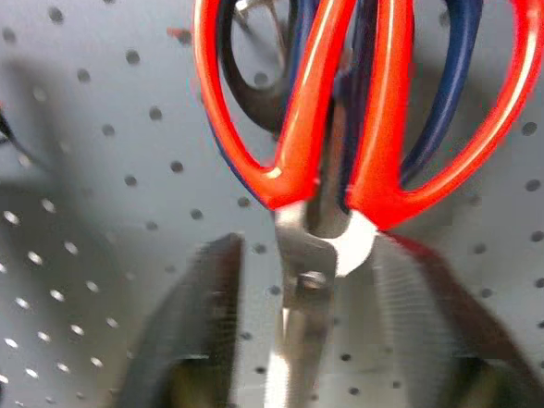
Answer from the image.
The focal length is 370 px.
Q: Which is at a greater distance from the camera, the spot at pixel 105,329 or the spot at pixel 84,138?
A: the spot at pixel 105,329
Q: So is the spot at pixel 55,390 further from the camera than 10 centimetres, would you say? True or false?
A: true
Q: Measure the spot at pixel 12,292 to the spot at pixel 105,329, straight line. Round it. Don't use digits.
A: six centimetres
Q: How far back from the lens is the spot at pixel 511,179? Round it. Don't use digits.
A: sixteen centimetres
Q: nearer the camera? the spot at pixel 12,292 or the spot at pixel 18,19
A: the spot at pixel 18,19
